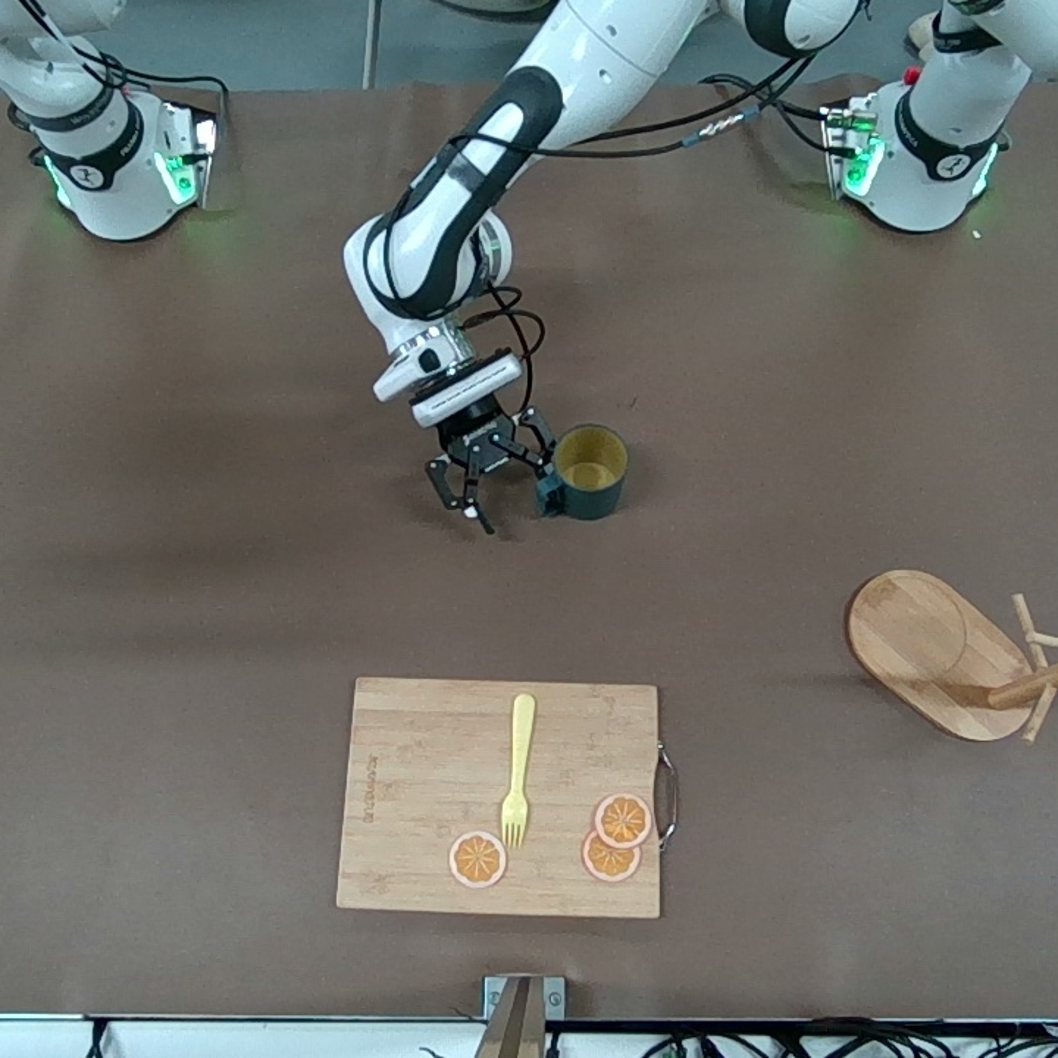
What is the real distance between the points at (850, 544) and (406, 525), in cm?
51.8
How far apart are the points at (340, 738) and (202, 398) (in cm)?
46.5
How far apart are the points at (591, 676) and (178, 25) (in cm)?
224.0
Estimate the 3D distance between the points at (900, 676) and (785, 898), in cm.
27.0
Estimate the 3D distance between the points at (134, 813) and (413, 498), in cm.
46.0
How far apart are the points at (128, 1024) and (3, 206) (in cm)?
104.1
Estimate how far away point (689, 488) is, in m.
1.154
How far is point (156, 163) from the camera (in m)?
1.257
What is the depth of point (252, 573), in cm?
112.9
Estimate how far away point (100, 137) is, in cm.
115.8
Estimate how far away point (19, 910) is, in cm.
99.8
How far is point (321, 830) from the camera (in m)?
1.023
